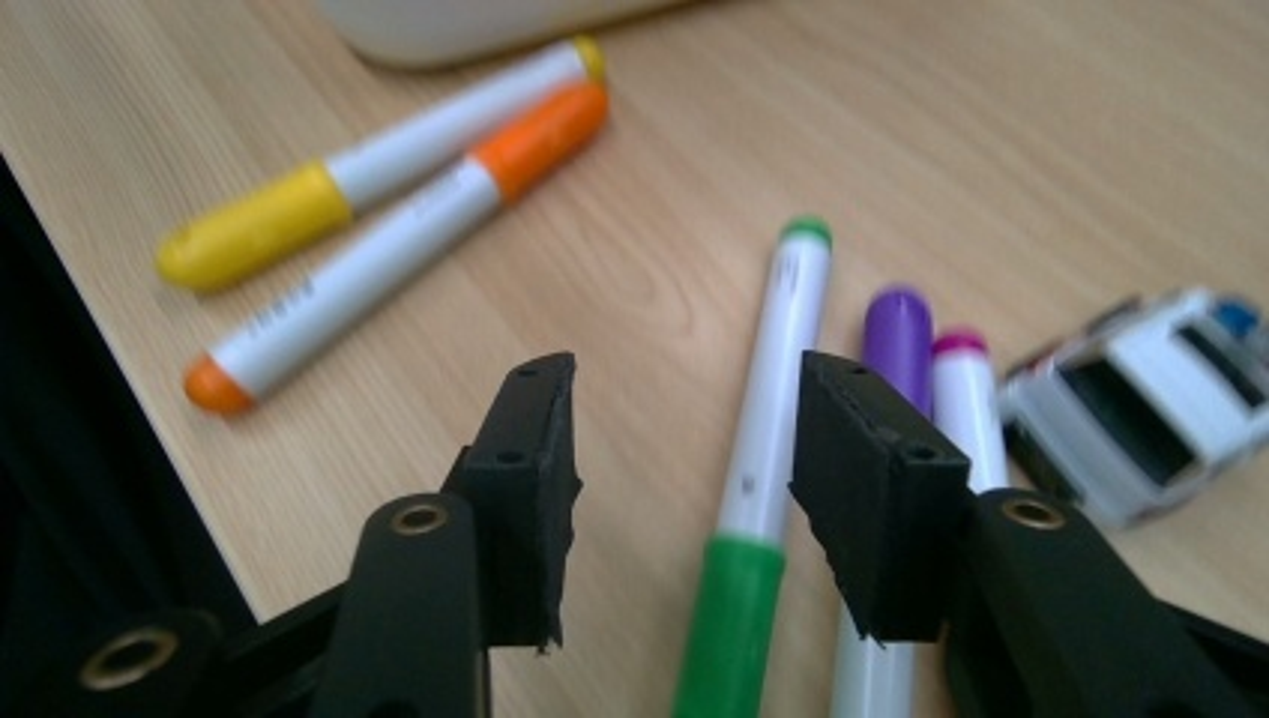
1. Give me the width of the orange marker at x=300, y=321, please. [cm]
1.5 cm wide.
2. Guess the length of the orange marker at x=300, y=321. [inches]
Probably 5.3 in.
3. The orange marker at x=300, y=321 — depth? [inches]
The depth is 6.0 in.
